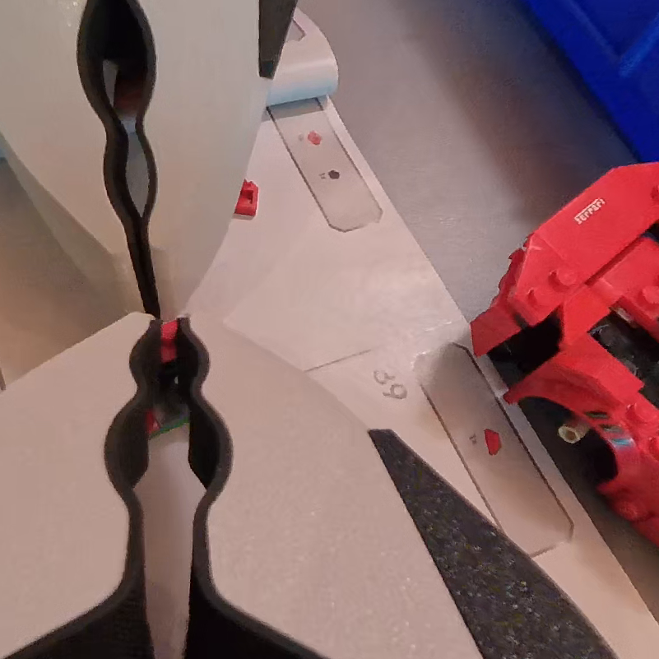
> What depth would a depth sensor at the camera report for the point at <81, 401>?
~9.3 cm
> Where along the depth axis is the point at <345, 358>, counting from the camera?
~17.7 cm
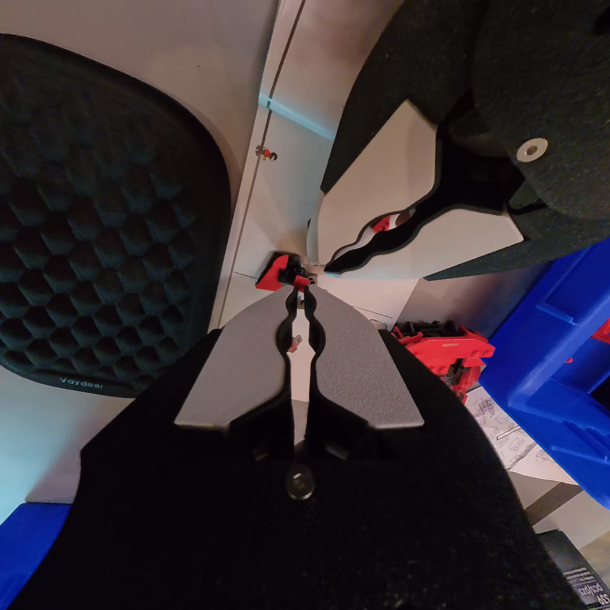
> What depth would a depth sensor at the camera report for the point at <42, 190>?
~11.8 cm
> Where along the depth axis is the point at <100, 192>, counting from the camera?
~12.1 cm
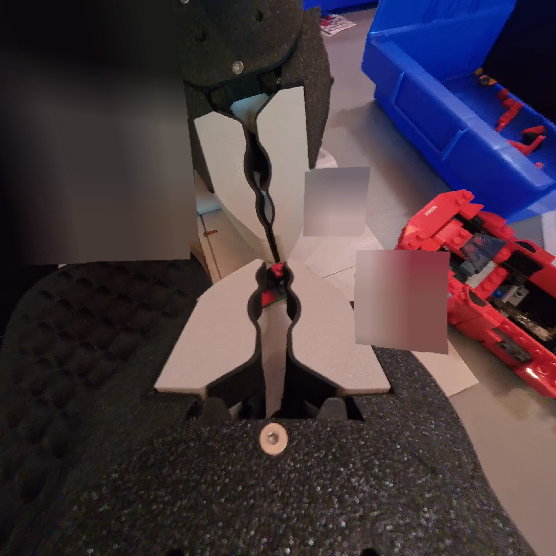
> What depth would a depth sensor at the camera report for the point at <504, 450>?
~12.1 cm
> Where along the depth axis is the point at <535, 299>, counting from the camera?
~15.0 cm
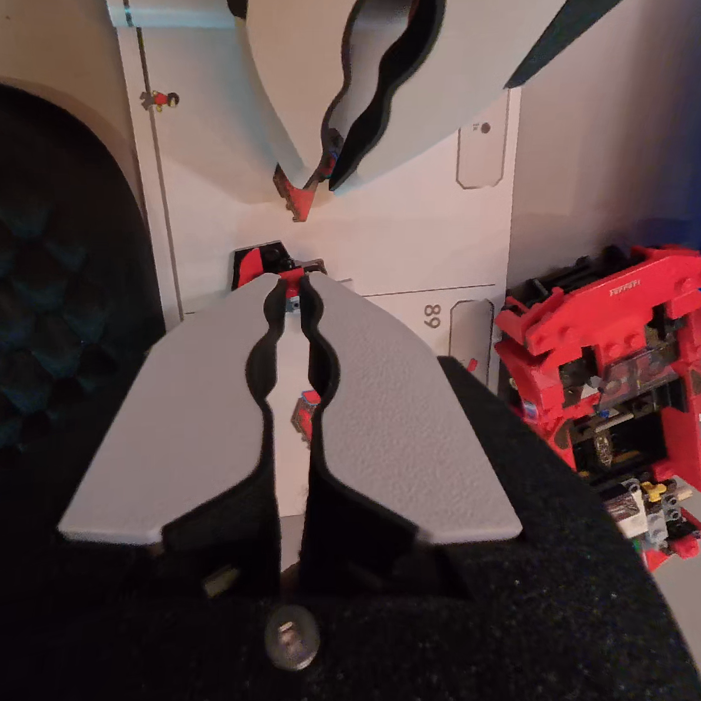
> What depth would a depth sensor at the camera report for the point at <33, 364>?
~13.7 cm
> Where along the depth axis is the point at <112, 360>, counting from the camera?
~14.3 cm
